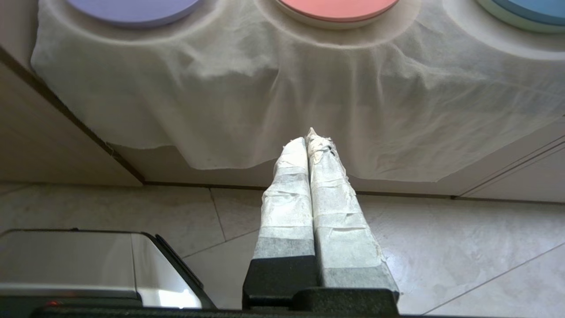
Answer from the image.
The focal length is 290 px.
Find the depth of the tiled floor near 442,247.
751 millimetres
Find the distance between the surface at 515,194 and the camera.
748 millimetres
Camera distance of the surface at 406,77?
369 millimetres
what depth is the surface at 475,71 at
370 millimetres
